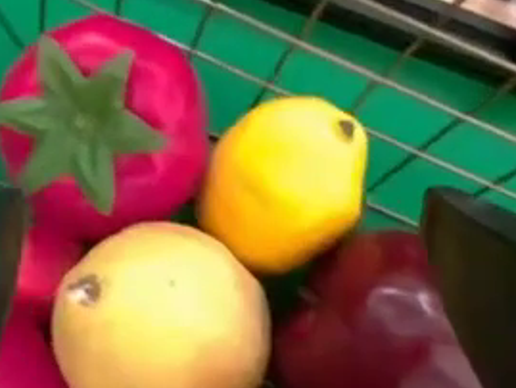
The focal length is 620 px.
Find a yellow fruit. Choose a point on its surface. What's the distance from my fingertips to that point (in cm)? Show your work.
Where the fingertips would meet: at (241, 222), depth ≈ 10.9 cm
Yellow fruit: at (286, 173), depth ≈ 17.9 cm
Forward = object depth − fingertip depth = 17.9 − 10.9 = 7.0 cm
Right of the fingertips ≈ 2.0 cm
Down from the fingertips ≈ -0.2 cm
Distance = √(forward² + right² + down²) = √(7.0² + 2.0² + (-0.2)²) = 7.3 cm
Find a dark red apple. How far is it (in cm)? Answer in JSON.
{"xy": [371, 369], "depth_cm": 16.6}
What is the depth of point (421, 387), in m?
0.163
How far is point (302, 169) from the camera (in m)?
0.179
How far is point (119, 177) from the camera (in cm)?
17.8
